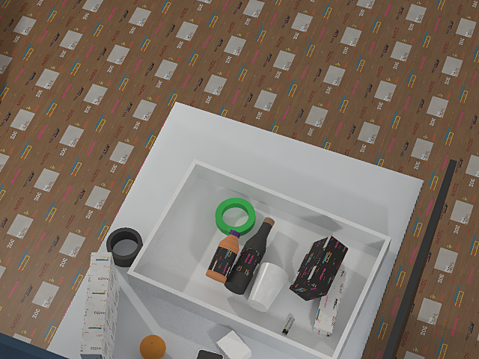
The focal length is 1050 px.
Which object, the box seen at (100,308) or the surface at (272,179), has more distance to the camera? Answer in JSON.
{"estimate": "surface at (272,179)"}

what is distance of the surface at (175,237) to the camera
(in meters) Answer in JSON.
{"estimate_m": 2.93}

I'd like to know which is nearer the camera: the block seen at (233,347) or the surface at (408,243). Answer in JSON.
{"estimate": "block seen at (233,347)"}

